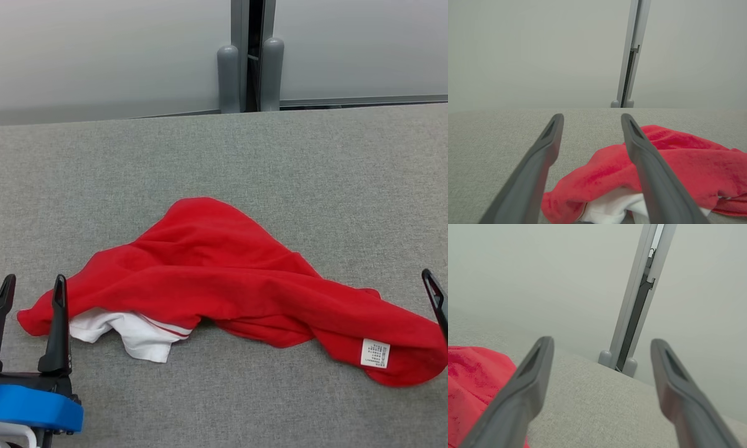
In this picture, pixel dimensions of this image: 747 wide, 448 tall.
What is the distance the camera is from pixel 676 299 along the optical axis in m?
0.69

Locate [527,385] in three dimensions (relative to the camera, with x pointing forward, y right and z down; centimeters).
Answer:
(7.9, -2.3, 1.6)

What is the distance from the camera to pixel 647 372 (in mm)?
777

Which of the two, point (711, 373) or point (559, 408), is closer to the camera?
point (559, 408)

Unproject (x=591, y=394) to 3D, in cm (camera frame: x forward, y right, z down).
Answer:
(36.2, -0.9, 8.7)

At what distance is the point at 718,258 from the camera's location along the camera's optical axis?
626 mm

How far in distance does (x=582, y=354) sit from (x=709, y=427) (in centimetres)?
77.6

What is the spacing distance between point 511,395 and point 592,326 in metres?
0.72

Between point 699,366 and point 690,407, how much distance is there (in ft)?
2.30

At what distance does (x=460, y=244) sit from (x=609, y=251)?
551 mm

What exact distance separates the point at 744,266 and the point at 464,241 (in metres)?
0.89

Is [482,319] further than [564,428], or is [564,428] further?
[482,319]

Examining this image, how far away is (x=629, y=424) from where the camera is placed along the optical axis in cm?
31.6

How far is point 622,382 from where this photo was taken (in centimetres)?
42.8

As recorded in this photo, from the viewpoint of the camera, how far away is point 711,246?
2.048 ft

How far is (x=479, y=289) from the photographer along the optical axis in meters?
0.91

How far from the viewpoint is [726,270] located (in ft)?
2.05

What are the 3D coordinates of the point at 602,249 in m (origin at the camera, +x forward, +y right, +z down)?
(0.721, 0.014, -0.251)

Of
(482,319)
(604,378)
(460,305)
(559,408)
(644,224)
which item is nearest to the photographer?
(559,408)

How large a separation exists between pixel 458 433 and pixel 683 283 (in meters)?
0.63

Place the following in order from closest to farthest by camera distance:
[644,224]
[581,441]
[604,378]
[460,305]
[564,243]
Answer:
[581,441] → [604,378] → [644,224] → [564,243] → [460,305]

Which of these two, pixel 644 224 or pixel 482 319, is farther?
pixel 644 224

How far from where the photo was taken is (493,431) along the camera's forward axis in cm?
6.3
